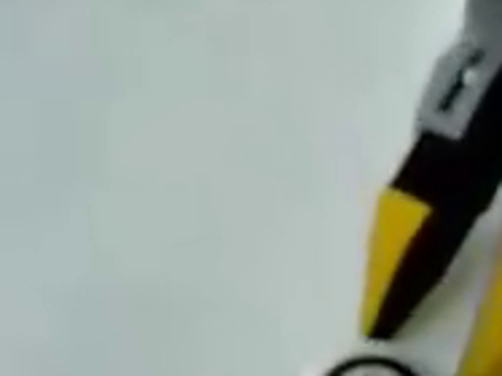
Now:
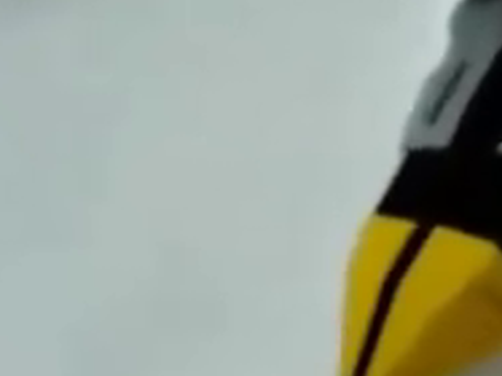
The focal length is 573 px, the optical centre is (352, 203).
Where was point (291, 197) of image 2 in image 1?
[329, 152]
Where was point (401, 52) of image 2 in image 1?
[426, 29]
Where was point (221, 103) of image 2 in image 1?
[257, 65]
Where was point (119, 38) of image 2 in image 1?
[150, 2]
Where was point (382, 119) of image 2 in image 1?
[412, 88]
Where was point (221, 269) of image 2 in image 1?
[266, 213]
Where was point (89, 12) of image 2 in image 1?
out of view
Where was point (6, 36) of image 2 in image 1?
out of view
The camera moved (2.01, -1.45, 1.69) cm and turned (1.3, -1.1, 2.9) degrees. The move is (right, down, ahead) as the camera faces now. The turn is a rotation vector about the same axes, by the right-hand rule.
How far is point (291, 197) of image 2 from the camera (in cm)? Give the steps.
In image 1: (329, 152)
Lens distortion: small
With the camera's turn undone = (329, 152) rotated by (-1.3, 1.1, -2.9) degrees = (338, 166)
Shift in x = 338 − 291 = 47 px
Pixels from centre = 338 − 352 = -14 px
Depth = (focal length × move right − pixels from centre × move ahead) / shift = (573 × 2.01 − (-14) × 1.69) / 47 = (1151.73 − (-23.66)) / 47 = 1175.39 / 47 = 25.0 cm
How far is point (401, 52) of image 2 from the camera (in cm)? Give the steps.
In image 1: (426, 29)
Lens distortion: too large to triangulate
Depth ≈ 34.7 cm
